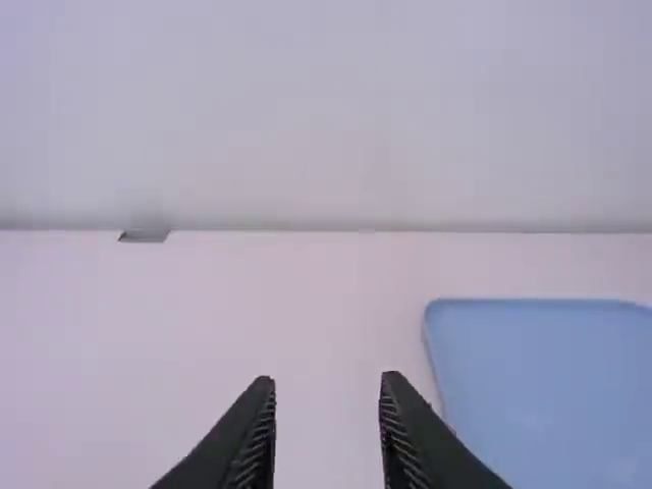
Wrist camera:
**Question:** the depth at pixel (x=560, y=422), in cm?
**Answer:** 34.4 cm

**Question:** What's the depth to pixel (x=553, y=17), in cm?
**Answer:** 45.2 cm

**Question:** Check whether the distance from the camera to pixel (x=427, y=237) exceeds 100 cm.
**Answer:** No

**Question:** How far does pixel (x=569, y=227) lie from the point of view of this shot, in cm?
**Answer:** 61.2 cm

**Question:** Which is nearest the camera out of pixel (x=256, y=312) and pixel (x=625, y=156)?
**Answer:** Pixel (x=256, y=312)

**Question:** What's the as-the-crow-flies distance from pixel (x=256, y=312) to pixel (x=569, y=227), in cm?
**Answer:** 49.4 cm

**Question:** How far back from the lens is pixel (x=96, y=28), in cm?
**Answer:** 45.7 cm

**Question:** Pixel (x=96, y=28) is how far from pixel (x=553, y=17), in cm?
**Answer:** 52.6 cm

